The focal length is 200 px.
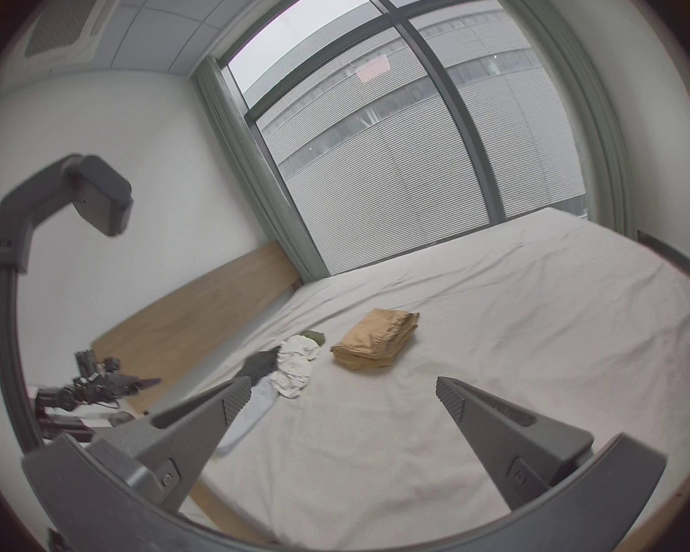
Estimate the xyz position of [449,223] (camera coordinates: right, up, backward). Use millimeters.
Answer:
(719, 366, -1275)

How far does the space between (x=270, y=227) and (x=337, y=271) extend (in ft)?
2.242

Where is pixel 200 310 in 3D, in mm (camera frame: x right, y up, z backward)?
(-818, -191, -978)

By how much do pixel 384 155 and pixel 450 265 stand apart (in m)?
0.887

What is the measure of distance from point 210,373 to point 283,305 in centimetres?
74.2

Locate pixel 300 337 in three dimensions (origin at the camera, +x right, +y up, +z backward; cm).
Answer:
(-18.5, -25.7, -80.9)

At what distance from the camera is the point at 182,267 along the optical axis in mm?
994

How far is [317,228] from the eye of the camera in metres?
1.651

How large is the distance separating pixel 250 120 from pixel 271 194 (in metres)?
0.783

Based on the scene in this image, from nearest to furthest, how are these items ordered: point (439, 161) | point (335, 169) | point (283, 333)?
point (283, 333) < point (439, 161) < point (335, 169)

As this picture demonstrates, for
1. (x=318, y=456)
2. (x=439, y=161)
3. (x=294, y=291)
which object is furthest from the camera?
(x=294, y=291)

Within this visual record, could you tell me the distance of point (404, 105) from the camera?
1065 millimetres

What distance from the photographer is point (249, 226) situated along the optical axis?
152.3 cm

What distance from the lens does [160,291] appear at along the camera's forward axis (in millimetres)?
845

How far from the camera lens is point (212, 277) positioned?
1.104m

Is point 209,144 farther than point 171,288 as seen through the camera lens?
Yes

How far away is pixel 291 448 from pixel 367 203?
144.1cm

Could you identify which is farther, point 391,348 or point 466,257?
point 466,257

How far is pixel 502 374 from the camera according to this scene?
320 mm

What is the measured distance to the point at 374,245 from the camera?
152.0 cm

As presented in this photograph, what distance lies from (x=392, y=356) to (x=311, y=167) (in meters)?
1.481

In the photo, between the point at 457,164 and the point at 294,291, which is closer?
the point at 457,164

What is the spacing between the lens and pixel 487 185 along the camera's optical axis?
103.2 centimetres
